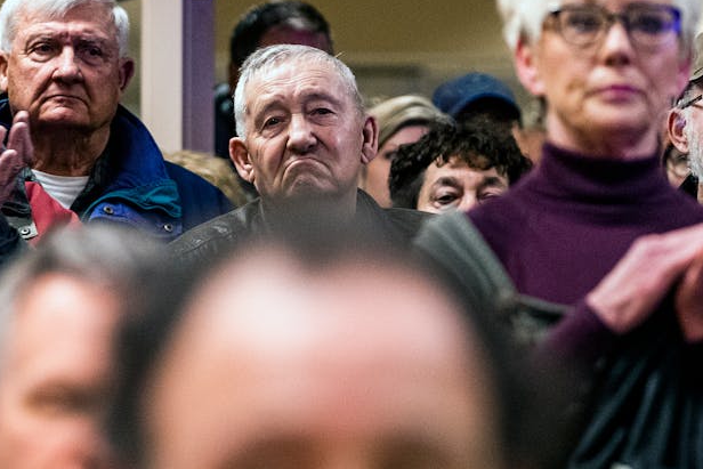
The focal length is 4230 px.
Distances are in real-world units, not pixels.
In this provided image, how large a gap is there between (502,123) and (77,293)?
748cm

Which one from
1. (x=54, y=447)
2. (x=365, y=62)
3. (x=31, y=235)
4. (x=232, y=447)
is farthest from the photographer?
(x=365, y=62)

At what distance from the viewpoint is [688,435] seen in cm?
427

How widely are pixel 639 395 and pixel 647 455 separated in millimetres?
98

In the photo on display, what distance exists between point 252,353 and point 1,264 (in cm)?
524

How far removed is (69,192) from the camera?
27.4 ft

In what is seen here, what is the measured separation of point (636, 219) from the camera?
4.44 meters

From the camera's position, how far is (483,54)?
63.5ft

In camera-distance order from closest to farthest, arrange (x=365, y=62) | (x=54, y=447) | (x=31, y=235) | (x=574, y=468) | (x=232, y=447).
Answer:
(x=232, y=447) < (x=54, y=447) < (x=574, y=468) < (x=31, y=235) < (x=365, y=62)

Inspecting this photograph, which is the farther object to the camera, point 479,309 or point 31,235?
point 31,235

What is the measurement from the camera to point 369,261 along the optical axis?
210cm

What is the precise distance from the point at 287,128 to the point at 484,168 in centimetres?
96

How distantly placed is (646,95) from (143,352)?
224 cm

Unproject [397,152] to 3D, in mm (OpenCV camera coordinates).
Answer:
(105, -186, 9620)

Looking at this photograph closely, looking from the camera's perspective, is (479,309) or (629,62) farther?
(629,62)

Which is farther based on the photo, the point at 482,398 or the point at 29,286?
the point at 29,286

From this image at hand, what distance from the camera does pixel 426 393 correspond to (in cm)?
203

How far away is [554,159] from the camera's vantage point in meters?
4.45

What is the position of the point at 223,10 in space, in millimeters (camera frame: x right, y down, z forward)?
(-488, -850, 16103)

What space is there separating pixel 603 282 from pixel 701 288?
0.14m

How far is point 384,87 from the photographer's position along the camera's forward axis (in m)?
19.2

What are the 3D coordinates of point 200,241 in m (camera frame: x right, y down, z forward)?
(-0.25, 0.01, 6.91)

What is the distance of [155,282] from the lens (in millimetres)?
2185
